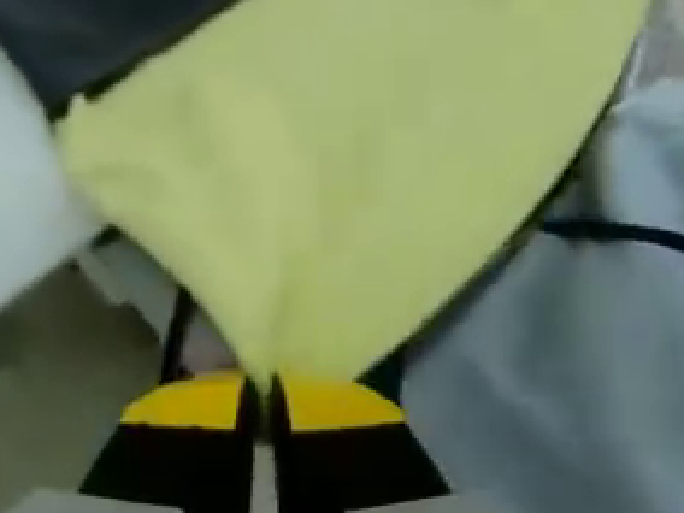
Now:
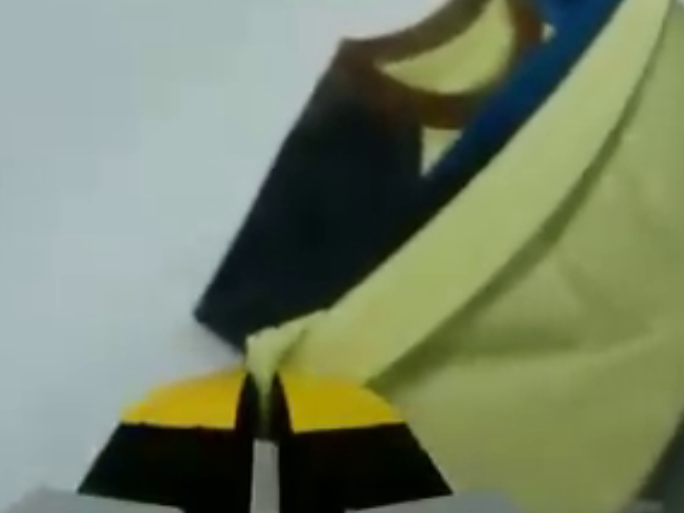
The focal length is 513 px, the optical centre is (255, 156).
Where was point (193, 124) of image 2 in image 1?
out of view
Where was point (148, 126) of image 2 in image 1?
out of view
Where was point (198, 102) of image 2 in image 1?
out of view
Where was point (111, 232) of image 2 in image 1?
out of view
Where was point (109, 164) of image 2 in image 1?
out of view
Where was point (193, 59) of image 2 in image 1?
out of view
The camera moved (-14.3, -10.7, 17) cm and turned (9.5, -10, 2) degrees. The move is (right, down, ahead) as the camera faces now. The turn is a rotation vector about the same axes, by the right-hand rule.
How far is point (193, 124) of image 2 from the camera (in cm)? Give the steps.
Match in image 1: out of view, so can't triangulate
Depth by eye ≈ 21.0 cm
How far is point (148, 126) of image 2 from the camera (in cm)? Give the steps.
Match in image 1: out of view, so can't triangulate
Depth by eye ≈ 20.9 cm
